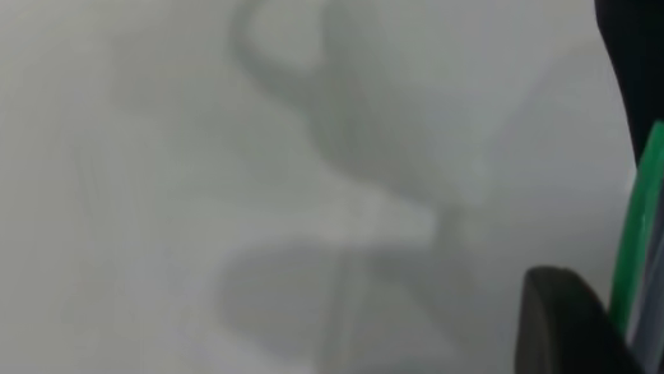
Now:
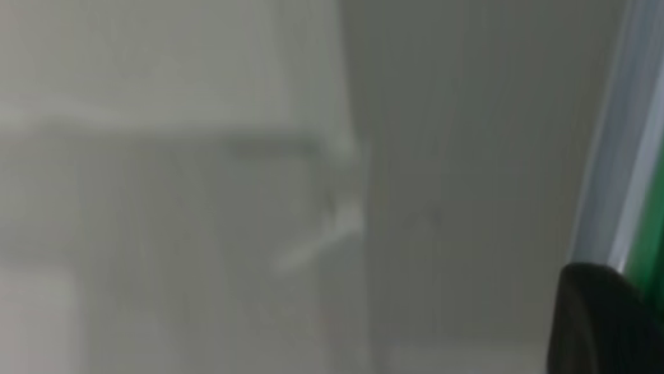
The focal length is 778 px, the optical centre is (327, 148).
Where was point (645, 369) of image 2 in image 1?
on the gripper
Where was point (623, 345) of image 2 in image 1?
on the gripper
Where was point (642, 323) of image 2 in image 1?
on the gripper
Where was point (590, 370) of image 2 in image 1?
on the gripper
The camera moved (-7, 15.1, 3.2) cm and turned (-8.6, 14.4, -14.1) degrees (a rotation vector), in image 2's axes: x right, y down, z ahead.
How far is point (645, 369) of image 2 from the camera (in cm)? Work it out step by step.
In image 1: it moves with the camera, so can't triangulate
Depth: about 9.6 cm
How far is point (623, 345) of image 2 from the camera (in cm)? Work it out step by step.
In image 1: it moves with the camera, so can't triangulate
Depth: about 10.2 cm
